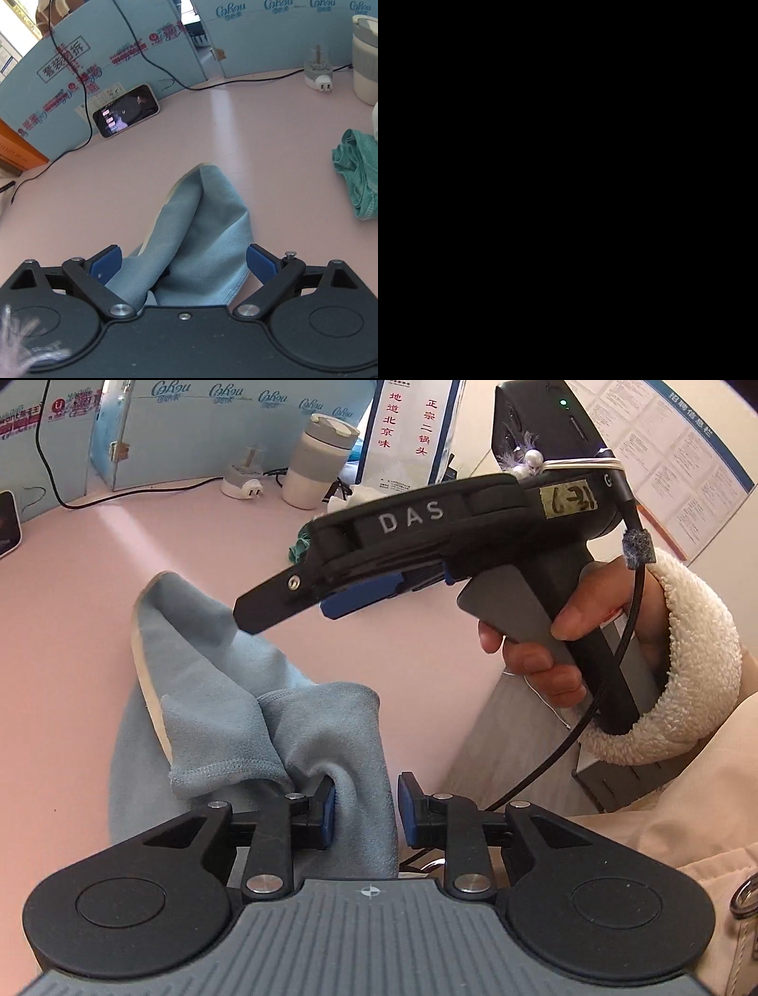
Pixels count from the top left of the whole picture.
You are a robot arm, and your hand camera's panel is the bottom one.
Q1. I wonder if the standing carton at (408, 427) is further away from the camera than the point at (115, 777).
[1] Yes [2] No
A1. [1] Yes

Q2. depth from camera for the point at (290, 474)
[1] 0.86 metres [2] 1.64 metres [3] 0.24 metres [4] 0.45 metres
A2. [4] 0.45 metres

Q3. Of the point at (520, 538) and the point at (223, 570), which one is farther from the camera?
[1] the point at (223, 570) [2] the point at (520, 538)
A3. [1] the point at (223, 570)

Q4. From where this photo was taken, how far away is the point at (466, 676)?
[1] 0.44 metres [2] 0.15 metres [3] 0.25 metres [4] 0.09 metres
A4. [1] 0.44 metres

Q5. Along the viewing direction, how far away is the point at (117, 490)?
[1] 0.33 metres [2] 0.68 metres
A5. [1] 0.33 metres

